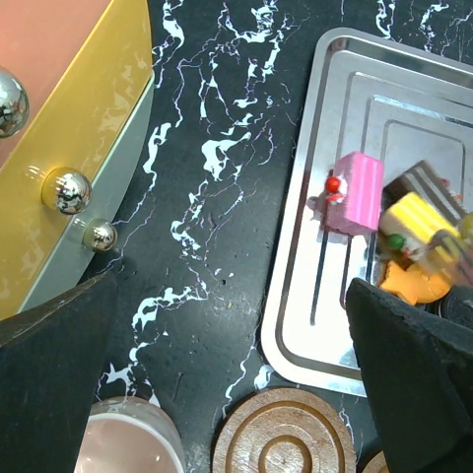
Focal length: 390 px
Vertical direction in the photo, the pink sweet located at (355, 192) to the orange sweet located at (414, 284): down.
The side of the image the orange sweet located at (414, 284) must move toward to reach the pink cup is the left.
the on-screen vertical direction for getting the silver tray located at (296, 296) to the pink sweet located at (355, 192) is up
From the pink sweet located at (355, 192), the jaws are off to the left as seen in the photo.
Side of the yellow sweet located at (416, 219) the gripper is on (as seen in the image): left
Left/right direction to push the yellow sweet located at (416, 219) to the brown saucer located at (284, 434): left.
